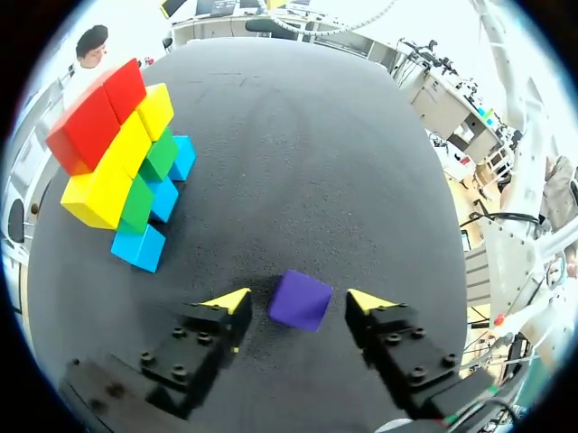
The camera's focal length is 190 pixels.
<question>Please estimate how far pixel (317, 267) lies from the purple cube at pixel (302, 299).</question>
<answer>about 0.045m</answer>
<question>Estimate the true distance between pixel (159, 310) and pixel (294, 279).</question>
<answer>about 0.109m</answer>
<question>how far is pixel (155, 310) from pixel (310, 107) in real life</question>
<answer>about 0.283m</answer>
